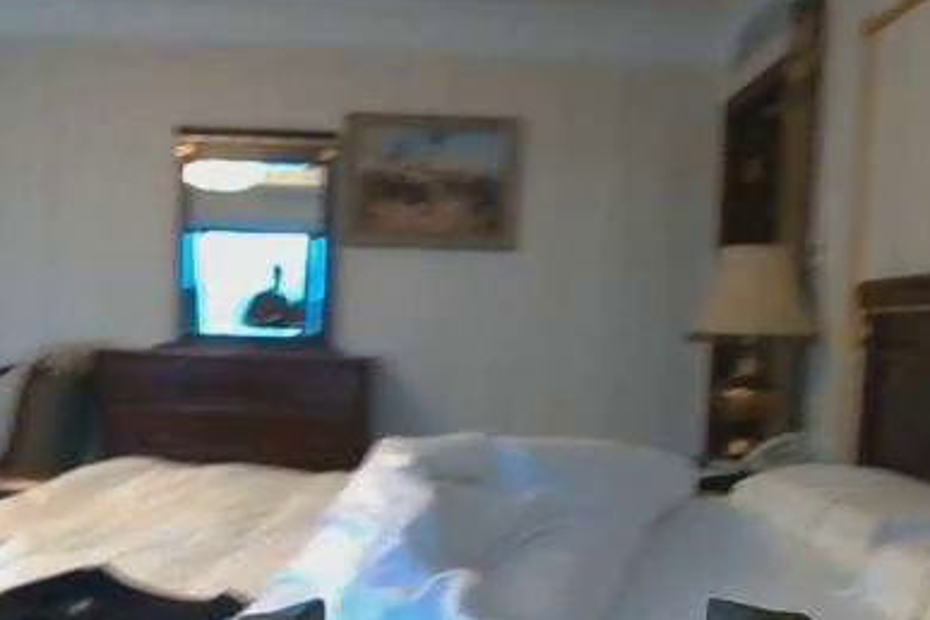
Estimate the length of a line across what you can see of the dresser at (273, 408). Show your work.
True span ~ 111.6 cm
Edge pixels: (100, 401), (369, 413)
Span in pixels = sqrt((369 - 100)**2 + (413 - 401)**2) = 269 px
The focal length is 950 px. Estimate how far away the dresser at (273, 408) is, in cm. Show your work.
Distance from the camera = focal length * true span / span in pixels = 950 * 111.6 / 269 = 394.1 cm
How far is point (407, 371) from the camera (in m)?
4.426
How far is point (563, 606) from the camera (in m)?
1.159
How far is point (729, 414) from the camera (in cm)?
319.6
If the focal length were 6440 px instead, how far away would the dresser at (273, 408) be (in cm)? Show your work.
Distance from the camera = focal length * true span / span in pixels = 6440 * 111.6 / 269 = 2671.8 cm
